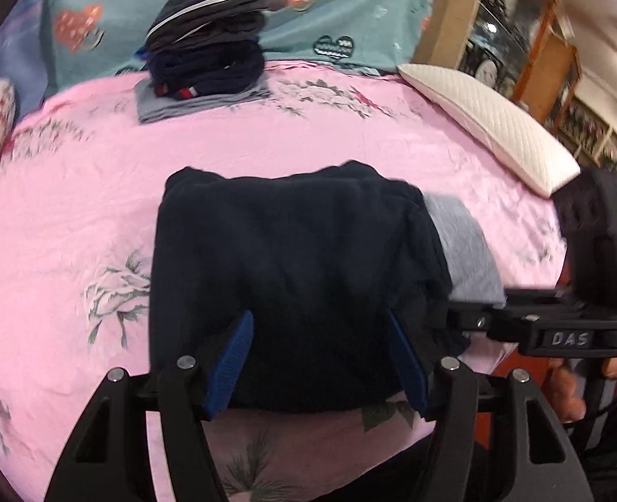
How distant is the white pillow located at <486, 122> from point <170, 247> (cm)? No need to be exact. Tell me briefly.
The distance separating point <170, 247> and the white pillow located at <486, 122> is roughly 72 cm.
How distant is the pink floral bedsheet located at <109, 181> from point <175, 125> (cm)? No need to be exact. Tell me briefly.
The distance separating point <175, 125> and the pink floral bedsheet located at <109, 181> is roughly 14 cm.
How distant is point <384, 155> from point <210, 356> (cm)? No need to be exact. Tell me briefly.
The distance separating point <210, 356> and point <384, 155> is roughly 38 cm.
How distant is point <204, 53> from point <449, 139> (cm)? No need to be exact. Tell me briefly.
The distance separating point <449, 139> and point <204, 53> is roughly 57 cm.
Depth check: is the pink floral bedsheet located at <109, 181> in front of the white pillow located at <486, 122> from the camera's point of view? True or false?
true
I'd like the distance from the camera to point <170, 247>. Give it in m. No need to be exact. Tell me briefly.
The distance from the camera to point <170, 247> is 0.14 m.
